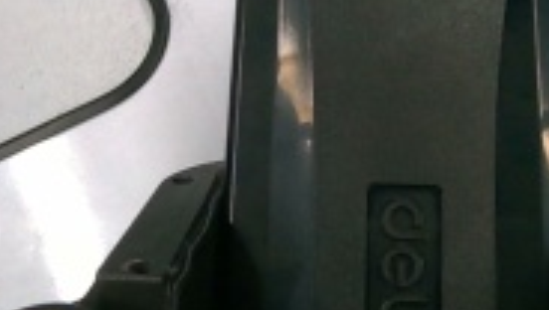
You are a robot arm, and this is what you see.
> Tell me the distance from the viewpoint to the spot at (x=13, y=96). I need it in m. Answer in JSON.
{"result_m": 0.153}
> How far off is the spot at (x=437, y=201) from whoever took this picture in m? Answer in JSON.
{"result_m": 0.076}
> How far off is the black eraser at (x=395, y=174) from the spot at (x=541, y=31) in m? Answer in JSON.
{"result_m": 0.026}
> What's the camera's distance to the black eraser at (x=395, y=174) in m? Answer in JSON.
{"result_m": 0.077}
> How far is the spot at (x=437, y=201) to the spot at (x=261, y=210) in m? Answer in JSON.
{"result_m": 0.021}
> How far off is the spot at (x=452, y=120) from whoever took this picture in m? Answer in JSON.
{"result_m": 0.078}
